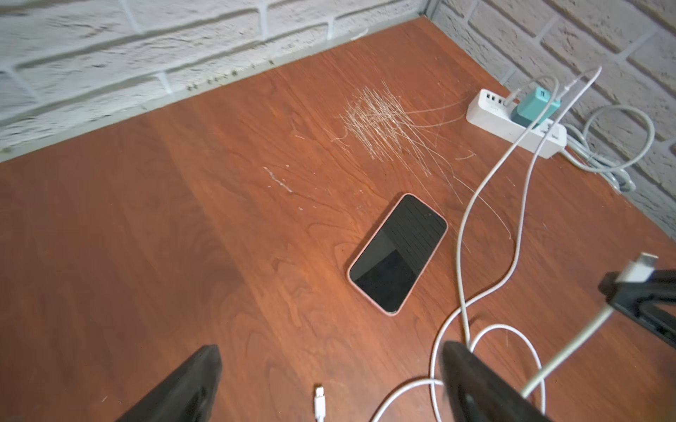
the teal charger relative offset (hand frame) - Right by 0.296 m, up by 0.056 m and forward by 0.329 m.
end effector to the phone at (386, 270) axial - 0.167 m.
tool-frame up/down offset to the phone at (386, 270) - Down by 0.097 m.
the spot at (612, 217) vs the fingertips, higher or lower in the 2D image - Higher.
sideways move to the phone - Right by 0.065 m.
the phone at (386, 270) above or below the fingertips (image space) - Above.
